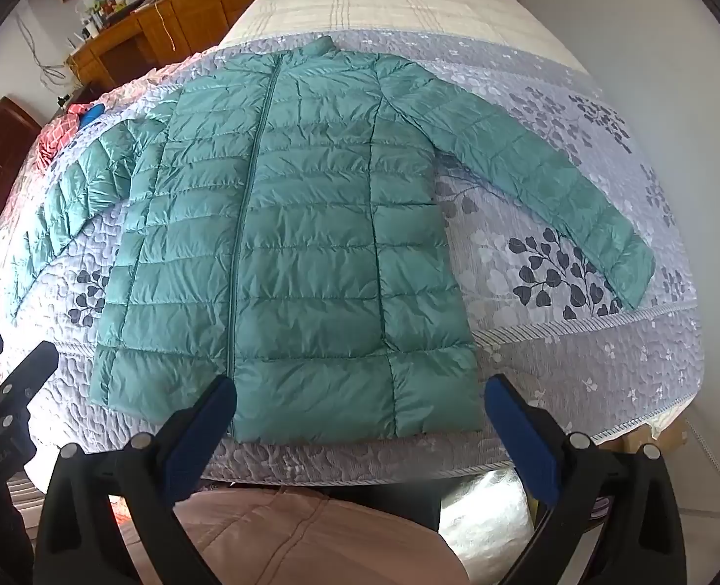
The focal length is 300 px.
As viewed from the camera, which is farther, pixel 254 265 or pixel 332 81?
pixel 332 81

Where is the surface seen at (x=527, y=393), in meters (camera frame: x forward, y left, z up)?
(0.277, -0.181, -0.108)

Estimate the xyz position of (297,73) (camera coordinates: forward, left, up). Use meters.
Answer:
(0.386, 0.101, 0.356)

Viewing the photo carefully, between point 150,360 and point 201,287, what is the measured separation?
10.1 centimetres

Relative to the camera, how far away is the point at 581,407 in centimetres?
26.7

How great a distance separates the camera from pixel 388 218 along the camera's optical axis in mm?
306

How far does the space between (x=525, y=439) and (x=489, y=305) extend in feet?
0.81

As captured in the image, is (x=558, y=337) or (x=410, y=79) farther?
(x=410, y=79)

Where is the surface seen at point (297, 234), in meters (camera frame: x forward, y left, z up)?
(0.301, 0.064, 0.060)

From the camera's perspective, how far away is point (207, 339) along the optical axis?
278mm

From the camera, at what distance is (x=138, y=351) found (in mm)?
268

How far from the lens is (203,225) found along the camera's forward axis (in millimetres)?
310

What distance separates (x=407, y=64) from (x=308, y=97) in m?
0.17

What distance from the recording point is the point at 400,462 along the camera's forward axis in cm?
25.5

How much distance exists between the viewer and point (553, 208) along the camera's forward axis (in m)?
0.32

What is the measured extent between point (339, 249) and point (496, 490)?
1.03m

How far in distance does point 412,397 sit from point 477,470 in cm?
11.6

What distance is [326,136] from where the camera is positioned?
34.1 cm

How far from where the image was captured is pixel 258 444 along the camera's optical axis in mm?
261

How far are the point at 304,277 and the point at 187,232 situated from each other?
160 millimetres

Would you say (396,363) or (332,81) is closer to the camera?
(396,363)
